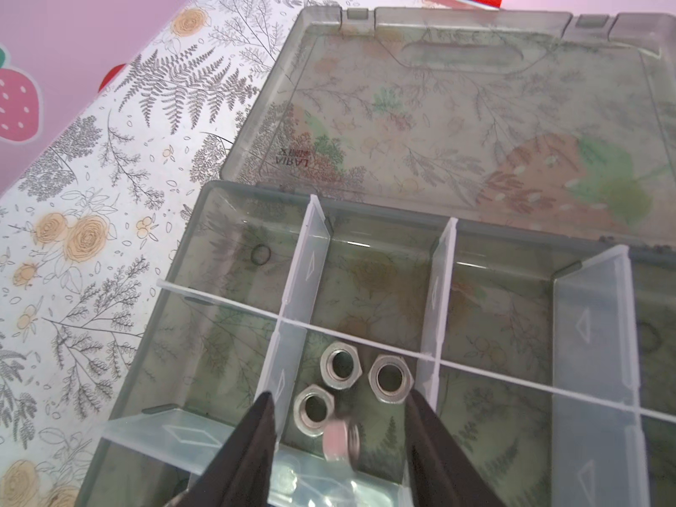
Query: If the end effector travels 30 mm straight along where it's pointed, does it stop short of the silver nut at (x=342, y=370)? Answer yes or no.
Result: Yes
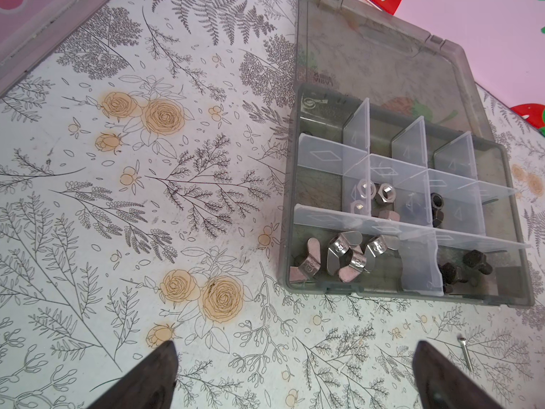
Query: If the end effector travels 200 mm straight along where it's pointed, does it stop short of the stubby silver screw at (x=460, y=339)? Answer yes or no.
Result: No
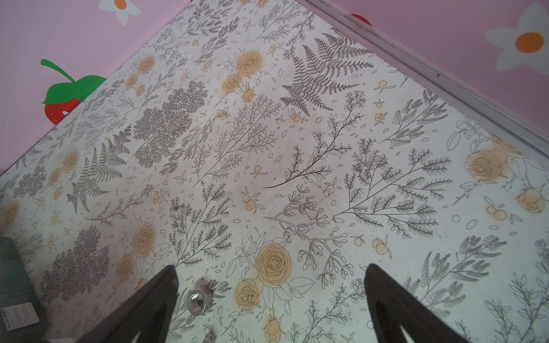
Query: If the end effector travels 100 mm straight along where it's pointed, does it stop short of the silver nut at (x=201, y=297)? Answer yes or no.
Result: No
